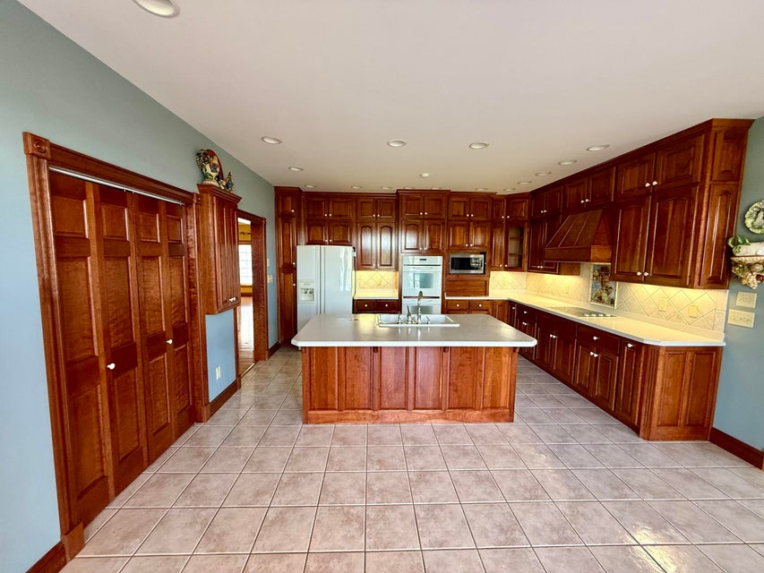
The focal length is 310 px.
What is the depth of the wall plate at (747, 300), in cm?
254.9
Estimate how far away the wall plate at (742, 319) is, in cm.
259.3
